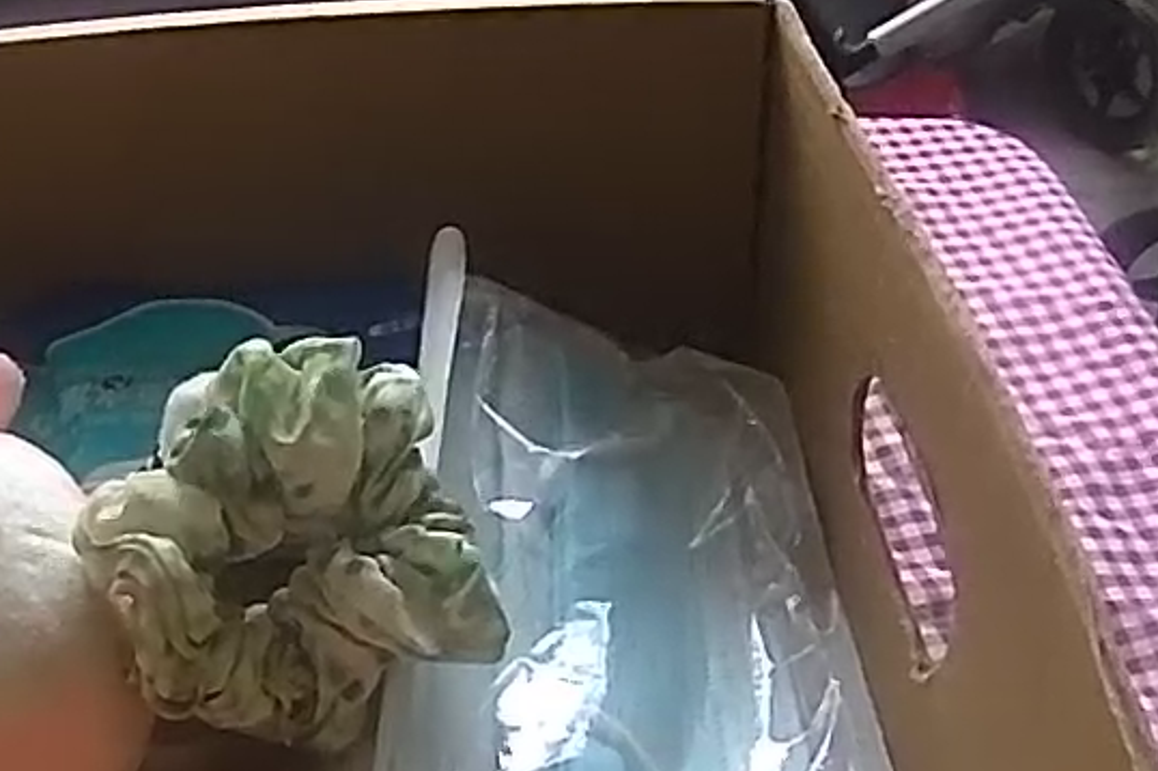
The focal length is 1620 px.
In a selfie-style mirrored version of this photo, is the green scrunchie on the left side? No.
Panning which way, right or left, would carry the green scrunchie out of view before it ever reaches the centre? Right.
